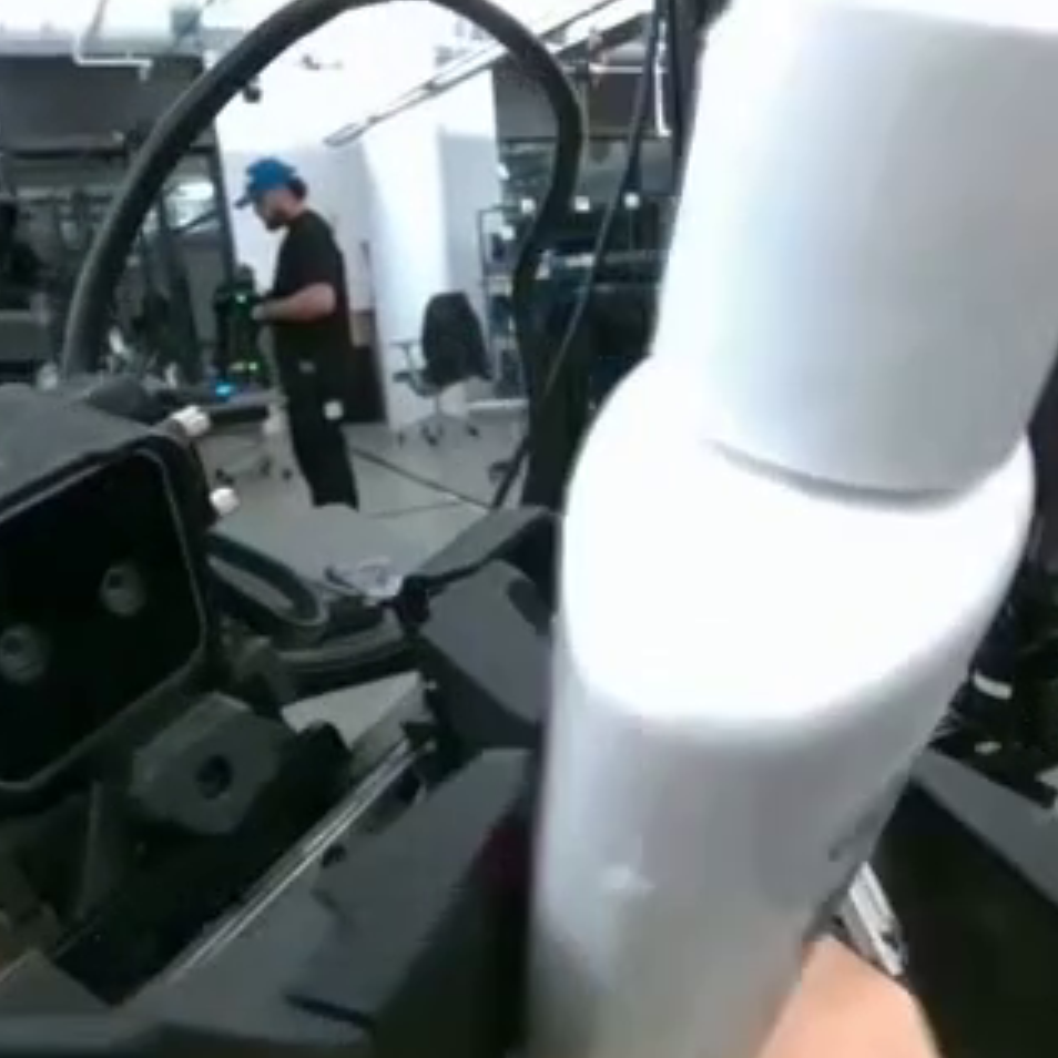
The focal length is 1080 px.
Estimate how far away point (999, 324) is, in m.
0.060
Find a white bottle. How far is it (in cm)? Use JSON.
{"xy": [800, 500], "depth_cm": 6.6}
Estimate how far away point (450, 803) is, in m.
0.091
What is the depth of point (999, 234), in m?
0.056
